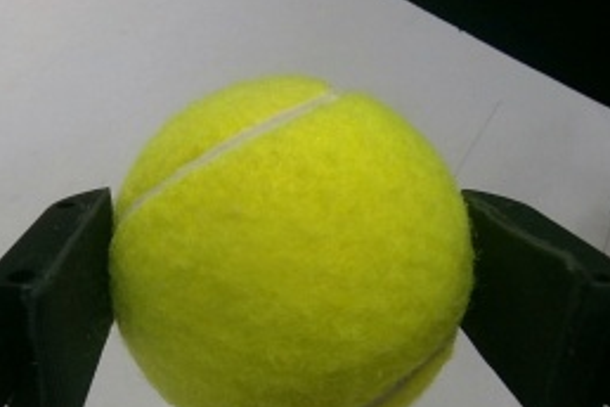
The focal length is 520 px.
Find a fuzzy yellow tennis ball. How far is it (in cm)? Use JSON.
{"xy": [294, 252], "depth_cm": 7.9}
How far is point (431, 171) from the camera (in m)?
0.089
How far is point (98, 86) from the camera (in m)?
0.278
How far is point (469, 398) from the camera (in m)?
0.225
